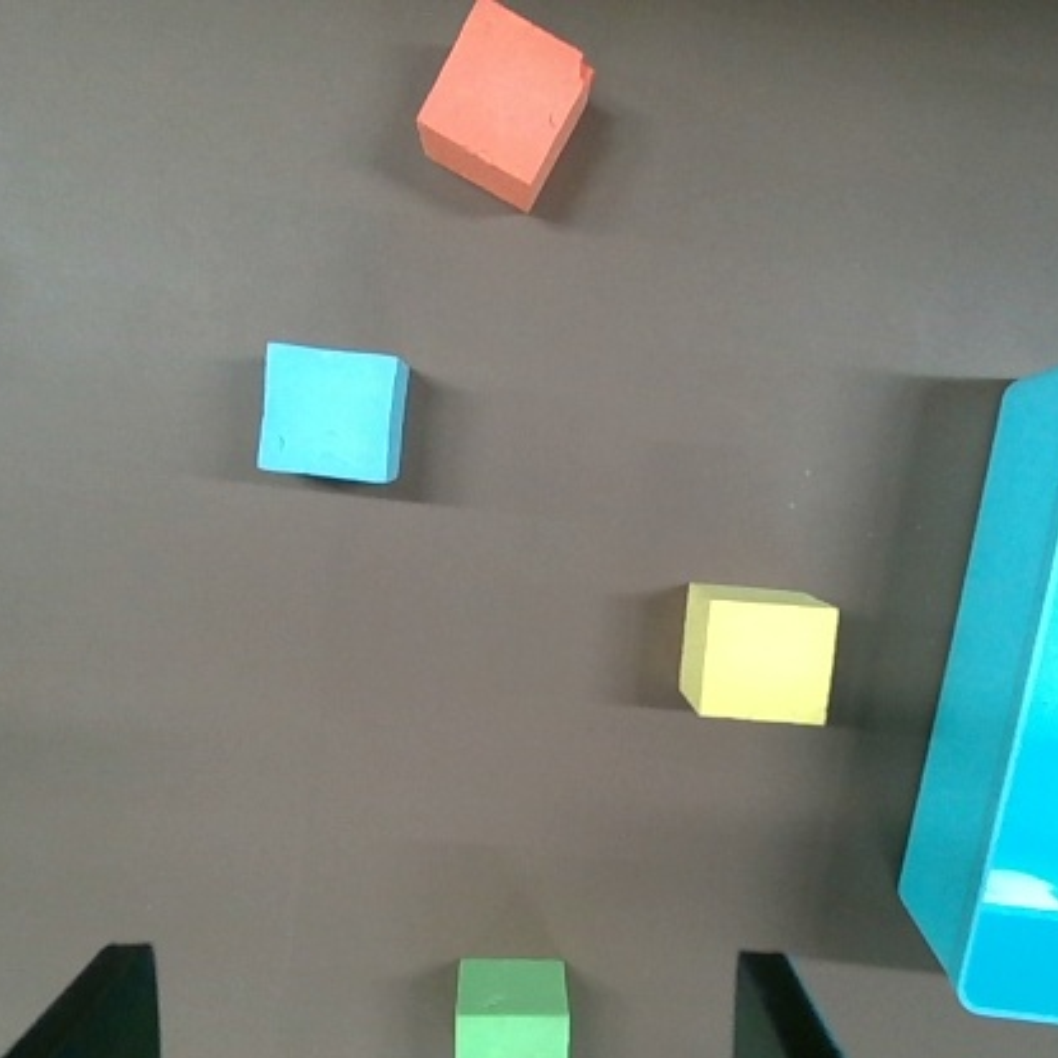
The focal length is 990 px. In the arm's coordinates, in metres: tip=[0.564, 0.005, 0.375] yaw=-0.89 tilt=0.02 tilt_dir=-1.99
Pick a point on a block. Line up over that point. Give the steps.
Block: at (504, 103)
Where the gripper would land: (486, 627)
Offset right in the image ~ 0.013 m
Offset up in the image ~ 0.252 m
Image right, in the arm's axes = (cos(yaw), sin(yaw)) = (cos(-0.89), sin(-0.89)) = (0.629, -0.777)
Image up, in the arm's axes = (-sin(yaw), cos(yaw)) = (0.777, 0.629)
Move = offset right * image right + offset up * image up = 0.013 * (0.629, -0.777) + 0.252 * (0.777, 0.629) = (0.204, 0.148) m
Goal = tip + move = (0.564, 0.005) + (0.204, 0.148) = (0.768, 0.153) m
Distance to move = sqrt(0.204**2 + 0.148**2) = 0.252 m
Lined up before the move (within 0.02 m)? 0.252 >= 0.02, so no
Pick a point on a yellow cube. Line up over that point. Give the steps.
Yellow cube: at (759, 647)
Where the gripper would land: (486, 627)
Offset right in the image ~ 0.134 m
Offset up in the image ~ -0.002 m
Image right, in the arm's axes = (cos(yaw), sin(yaw)) = (cos(-0.89), sin(-0.89)) = (0.629, -0.777)
Image up, in the arm's axes = (-sin(yaw), cos(yaw)) = (0.777, 0.629)
Move = offset right * image right + offset up * image up = 0.134 * (0.629, -0.777) + (-0.002) * (0.777, 0.629) = (0.083, -0.105) m
Goal = tip + move = (0.564, 0.005) + (0.083, -0.105) = (0.647, -0.100) m
Distance to move = sqrt(0.083**2 + (-0.105)**2) = 0.134 m
Lined up before the move (within 0.02 m)? 0.134 >= 0.02, so no
